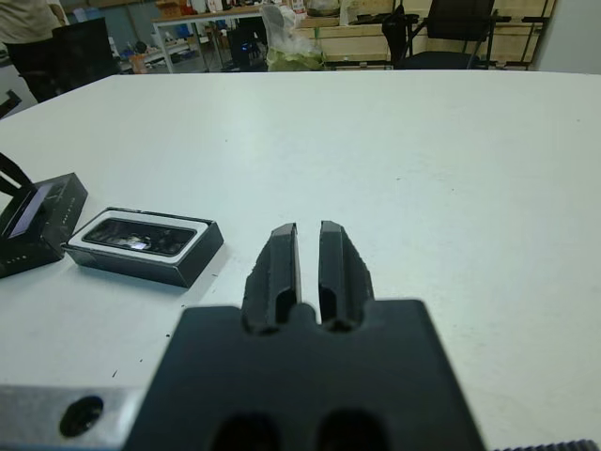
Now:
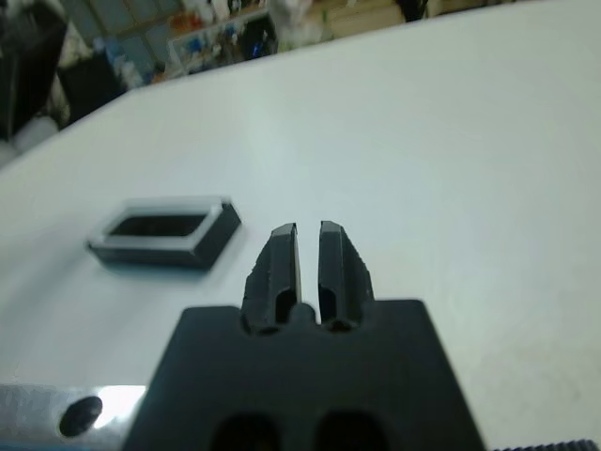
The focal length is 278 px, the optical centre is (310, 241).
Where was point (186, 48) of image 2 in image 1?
[171, 34]
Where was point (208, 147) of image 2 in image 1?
[192, 154]
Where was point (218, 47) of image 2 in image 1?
[205, 39]
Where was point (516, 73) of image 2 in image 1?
[478, 138]
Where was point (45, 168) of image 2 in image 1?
[9, 145]
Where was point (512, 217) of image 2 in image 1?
[458, 271]
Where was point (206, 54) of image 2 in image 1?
[191, 43]
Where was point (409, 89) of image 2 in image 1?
[388, 134]
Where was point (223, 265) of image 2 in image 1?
[203, 282]
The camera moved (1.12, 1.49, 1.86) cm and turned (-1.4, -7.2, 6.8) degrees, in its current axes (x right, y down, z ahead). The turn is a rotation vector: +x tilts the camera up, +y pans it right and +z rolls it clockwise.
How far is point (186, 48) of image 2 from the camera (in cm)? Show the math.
Same point in image 1: (171, 34)
Lens distortion: small
Corrected for the turn = (171, 34) rotated by (1.4, 7.2, -6.8) degrees = (188, 51)
Shift in y = 51 - 48 = 3 px, too small to triangulate
Estimated depth ≈ 367.8 cm
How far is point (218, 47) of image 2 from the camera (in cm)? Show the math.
Same point in image 1: (205, 39)
Lens distortion: small
Corrected for the turn = (205, 39) rotated by (1.4, 7.2, -6.8) degrees = (219, 49)
Shift in y = 49 - 47 = 2 px, too small to triangulate
Estimated depth ≈ 355.5 cm
